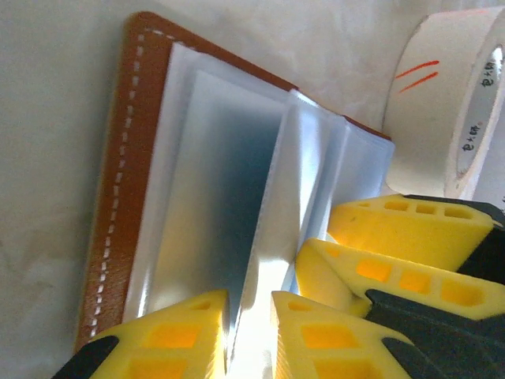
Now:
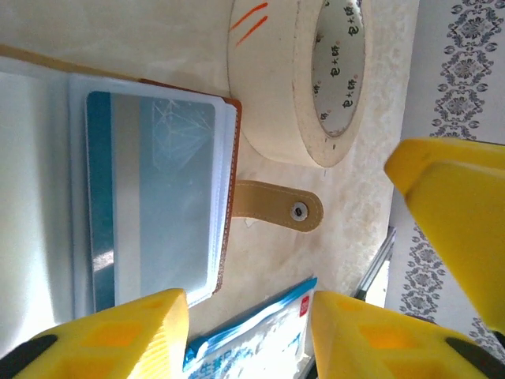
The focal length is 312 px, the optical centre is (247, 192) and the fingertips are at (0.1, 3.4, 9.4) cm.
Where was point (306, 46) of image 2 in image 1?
[467, 100]
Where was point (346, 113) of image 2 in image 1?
[467, 156]
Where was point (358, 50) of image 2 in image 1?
[487, 101]
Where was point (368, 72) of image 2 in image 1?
[492, 120]
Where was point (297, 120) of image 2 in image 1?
[447, 163]
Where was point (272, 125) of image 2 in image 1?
[417, 164]
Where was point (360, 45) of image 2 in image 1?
[491, 96]
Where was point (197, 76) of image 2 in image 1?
[367, 115]
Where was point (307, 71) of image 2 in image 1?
[462, 121]
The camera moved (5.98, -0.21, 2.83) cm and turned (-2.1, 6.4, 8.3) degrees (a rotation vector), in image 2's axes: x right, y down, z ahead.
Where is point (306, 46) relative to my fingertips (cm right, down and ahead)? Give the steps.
In image 1: (467, 100)
Lens distortion: small
With the camera's turn undone = (467, 100) rotated by (2.1, -6.4, -8.3) degrees = (406, 67)
Disparity in x = 406 − 306 = 100 px
Pixels from centre = 406 − 247 = 159 px
Depth = (focal length × move right − pixels from centre × move ahead) ÷ disparity = (312 × 5.98 − 159 × 2.83) ÷ 100 = (1865.76 − 449.97) ÷ 100 = 1415.79 ÷ 100 = 14.2 cm
Right of the camera = (x − centre x) × depth ÷ focal length = (306 − 247) × 14.2 ÷ 312 = 2.7 cm
Down from the camera = (y − centre y) × depth ÷ focal length = (46 − 192) × 14.2 ÷ 312 = -6.6 cm
Offset = (right, down, depth) − fingertips = (2.7, -6.6, 14.2) − (0.1, 3.4, 9.4) = (2.6, -10.0, 4.8) cm
Between the fingers? no
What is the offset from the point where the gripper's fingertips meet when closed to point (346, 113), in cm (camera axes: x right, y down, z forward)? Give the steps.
In image 1: (467, 156)
Lens distortion: small
With the camera's turn undone = (467, 156) rotated by (2.1, -6.4, -8.3) degrees = (412, 120)
Disparity in x = 412 − 346 = 66 px
Pixels from centre = 412 − 247 = 165 px
Depth = (focal length × move right − pixels from centre × move ahead) ÷ disparity = (312 × 5.98 − 165 × 2.83) ÷ 66 = (1865.76 − 466.95) ÷ 66 = 1398.81 ÷ 66 = 21.2 cm
Right of the camera = (x − centre x) × depth ÷ focal length = (346 − 247) × 21.2 ÷ 312 = 6.7 cm
Down from the camera = (y − centre y) × depth ÷ focal length = (113 − 192) × 21.2 ÷ 312 = -5.4 cm
Offset = (right, down, depth) − fingertips = (6.7, -5.4, 21.2) − (0.1, 3.4, 9.4) = (6.6, -8.8, 11.8) cm
Between the fingers? no
